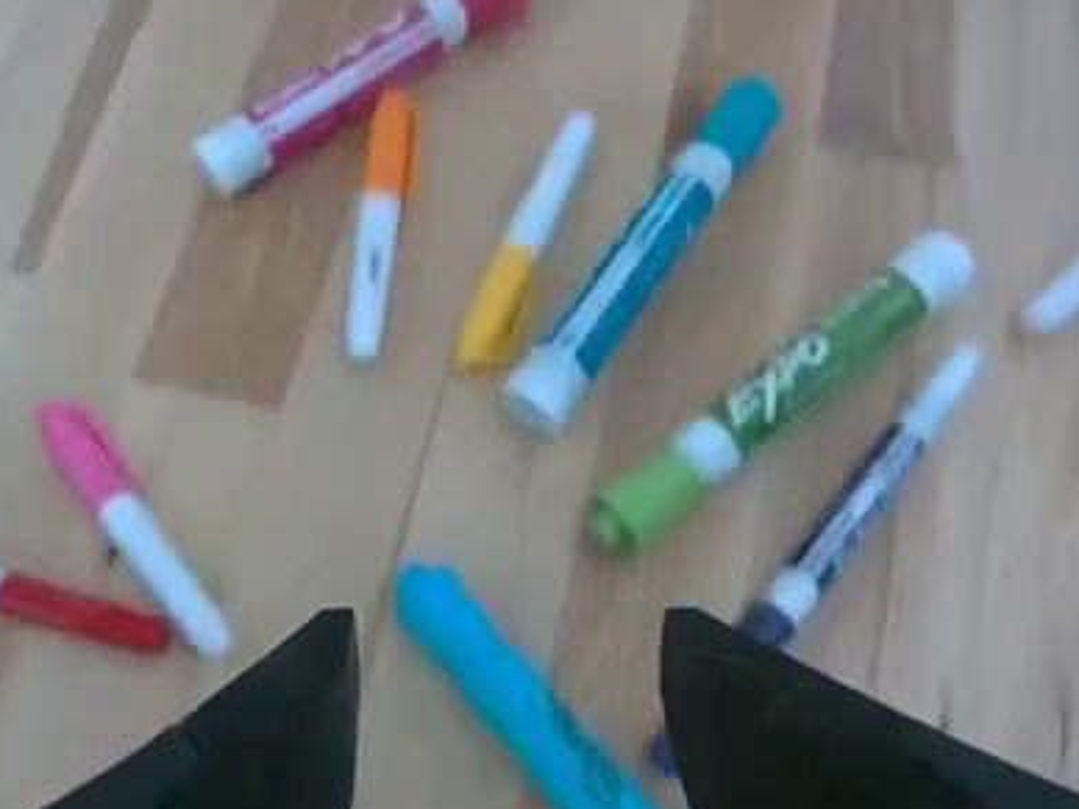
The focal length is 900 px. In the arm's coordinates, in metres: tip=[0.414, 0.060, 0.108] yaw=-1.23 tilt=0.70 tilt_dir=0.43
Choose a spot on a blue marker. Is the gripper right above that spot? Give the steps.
Blue marker: pixel (560, 771)
Going straight down, the gripper lands at: (504, 709)
Error right in the image ≈ 0.012 m
Error up in the image ≈ -0.014 m
Image right, in the arm's axes = (cos(yaw), sin(yaw)) = (cos(-1.23), sin(-1.23)) = (0.334, -0.942)
Image up, in the arm's axes = (-sin(yaw), cos(yaw)) = (0.942, 0.334)
Move = error right × image right + error up × image up = 0.012 × (0.334, -0.942) + (-0.014) × (0.942, 0.334) = (-0.009, -0.016) m
Target = tip + move = (0.414, 0.060) + (-0.009, -0.016) = (0.405, 0.044) m
Length of the move = √((-0.009)² + (-0.016)²) = 0.018 m
Lined up (within 0.02 m)? 0.018 < 0.02, so yes
